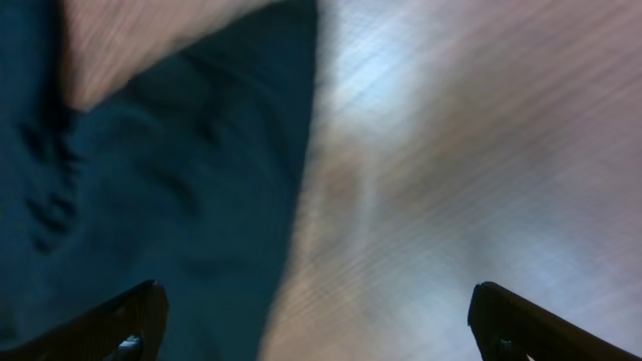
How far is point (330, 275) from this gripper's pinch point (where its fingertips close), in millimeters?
113

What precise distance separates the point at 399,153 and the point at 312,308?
0.12 metres

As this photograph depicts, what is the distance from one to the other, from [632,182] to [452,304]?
105mm

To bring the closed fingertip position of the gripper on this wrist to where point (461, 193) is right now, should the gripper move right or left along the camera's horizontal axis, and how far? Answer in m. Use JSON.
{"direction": "right", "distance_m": 0.076}

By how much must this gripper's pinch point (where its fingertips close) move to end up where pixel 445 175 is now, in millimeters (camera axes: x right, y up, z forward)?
(67, 37, 76)

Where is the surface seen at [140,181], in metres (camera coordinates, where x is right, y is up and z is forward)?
(-0.121, -0.001, 0.221)

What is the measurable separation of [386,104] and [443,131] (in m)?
0.03

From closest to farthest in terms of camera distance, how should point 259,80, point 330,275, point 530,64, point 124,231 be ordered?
point 530,64 < point 259,80 < point 330,275 < point 124,231

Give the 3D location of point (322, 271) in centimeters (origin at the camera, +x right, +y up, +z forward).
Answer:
(0.3, -5.8, 20.5)

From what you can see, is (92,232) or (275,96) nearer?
(275,96)

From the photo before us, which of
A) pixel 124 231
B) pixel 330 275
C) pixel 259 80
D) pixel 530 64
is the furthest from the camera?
pixel 124 231

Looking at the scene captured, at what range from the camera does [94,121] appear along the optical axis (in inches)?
8.69

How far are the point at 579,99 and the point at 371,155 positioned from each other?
0.10 meters

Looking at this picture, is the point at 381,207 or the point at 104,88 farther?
the point at 104,88

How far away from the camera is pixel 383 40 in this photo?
0.16 meters

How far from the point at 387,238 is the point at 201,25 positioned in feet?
0.53

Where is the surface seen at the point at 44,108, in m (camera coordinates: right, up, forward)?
(-0.184, 0.047, 0.216)

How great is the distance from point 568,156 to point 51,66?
12.03 inches

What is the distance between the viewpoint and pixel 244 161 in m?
0.20

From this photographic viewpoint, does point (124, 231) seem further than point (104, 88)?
Yes

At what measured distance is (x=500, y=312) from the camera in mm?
80

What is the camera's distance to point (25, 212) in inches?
9.58

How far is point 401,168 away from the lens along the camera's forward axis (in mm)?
176

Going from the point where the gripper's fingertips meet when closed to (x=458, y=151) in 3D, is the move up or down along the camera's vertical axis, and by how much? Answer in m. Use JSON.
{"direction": "up", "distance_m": 0.049}

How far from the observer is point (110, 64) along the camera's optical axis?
20.8 centimetres

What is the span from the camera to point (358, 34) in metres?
0.17

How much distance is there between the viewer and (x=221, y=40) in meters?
0.18
